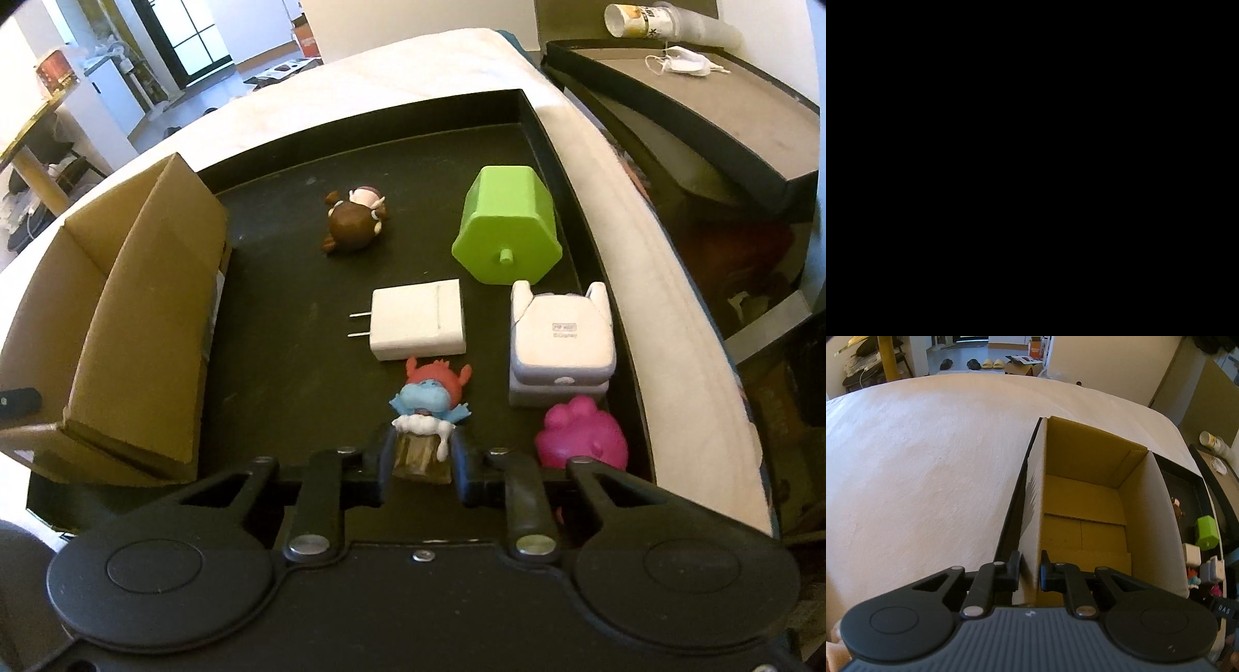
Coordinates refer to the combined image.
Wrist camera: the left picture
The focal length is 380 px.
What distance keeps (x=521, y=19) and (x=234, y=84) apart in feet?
5.882

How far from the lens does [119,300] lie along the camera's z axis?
137 mm

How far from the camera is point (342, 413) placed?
0.190 m

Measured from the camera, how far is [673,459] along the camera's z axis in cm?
14.2

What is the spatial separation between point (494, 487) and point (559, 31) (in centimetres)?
65.4

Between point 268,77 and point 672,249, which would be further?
point 268,77

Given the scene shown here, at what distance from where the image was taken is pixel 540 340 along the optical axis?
143 millimetres

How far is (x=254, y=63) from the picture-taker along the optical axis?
187.2 cm

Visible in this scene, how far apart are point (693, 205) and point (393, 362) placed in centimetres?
27.6

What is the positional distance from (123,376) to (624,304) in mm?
244

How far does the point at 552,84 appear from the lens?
0.291 m

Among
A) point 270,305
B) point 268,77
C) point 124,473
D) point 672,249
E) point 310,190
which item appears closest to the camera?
point 124,473

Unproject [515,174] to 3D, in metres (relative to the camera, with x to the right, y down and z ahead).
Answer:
(0.048, -0.089, 0.187)

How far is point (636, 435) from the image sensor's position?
13.4 centimetres

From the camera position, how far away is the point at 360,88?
372mm

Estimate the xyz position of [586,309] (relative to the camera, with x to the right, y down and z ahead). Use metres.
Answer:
(0.066, -0.013, 0.146)

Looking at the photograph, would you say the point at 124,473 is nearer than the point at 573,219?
Yes

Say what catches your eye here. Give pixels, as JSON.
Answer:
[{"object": "figurine", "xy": [428, 413]}]
